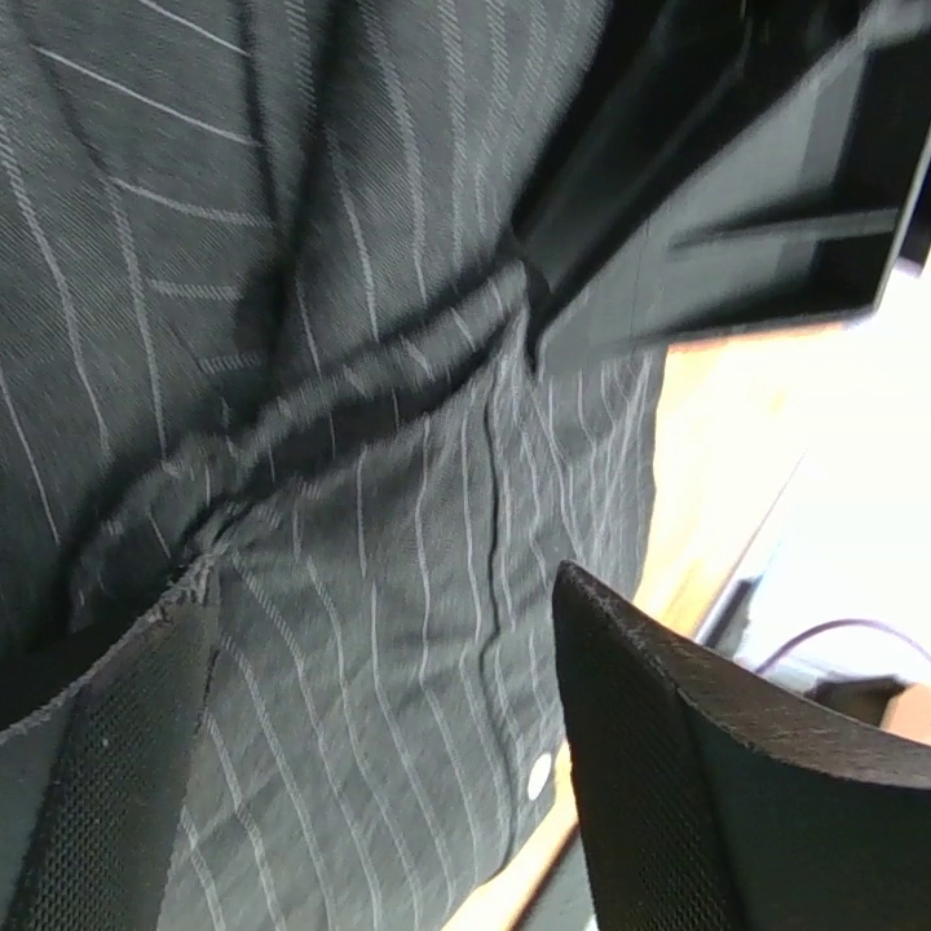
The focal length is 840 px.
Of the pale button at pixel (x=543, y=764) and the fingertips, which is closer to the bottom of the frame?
The pale button at pixel (x=543, y=764) is closer to the bottom edge than the fingertips.
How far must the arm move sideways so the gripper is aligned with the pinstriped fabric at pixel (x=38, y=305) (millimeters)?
It comes to 48 mm left.
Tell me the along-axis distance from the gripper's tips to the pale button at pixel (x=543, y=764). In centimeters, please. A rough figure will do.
Roughly 5 cm.
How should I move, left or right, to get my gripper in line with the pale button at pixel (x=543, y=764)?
I'd say right.
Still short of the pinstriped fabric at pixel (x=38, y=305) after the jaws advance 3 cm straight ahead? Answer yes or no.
no
